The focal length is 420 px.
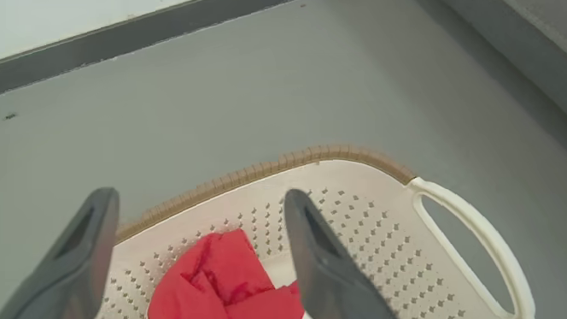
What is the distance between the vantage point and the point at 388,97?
562 mm

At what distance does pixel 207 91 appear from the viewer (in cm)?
54.0

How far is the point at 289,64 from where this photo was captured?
1.900 feet

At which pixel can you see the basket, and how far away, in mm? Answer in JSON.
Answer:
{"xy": [418, 262], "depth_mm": 334}

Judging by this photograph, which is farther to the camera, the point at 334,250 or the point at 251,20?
the point at 251,20

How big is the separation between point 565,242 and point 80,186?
52.5 cm

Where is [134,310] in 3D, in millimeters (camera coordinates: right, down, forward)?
(-127, 131, 332)

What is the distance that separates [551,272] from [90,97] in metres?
0.557

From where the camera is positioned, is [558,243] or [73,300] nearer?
[73,300]

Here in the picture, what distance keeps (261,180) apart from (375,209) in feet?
0.317

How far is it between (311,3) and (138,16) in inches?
10.19

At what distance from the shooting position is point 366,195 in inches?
13.59

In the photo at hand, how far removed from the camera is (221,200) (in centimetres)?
30.8

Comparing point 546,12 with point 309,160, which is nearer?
point 309,160

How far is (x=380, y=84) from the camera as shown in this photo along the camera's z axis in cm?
57.4

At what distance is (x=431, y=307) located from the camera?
33.7 cm

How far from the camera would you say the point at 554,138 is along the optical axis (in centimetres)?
55.0

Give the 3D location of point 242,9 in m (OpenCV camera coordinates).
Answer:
(-0.061, -0.217, 0.615)
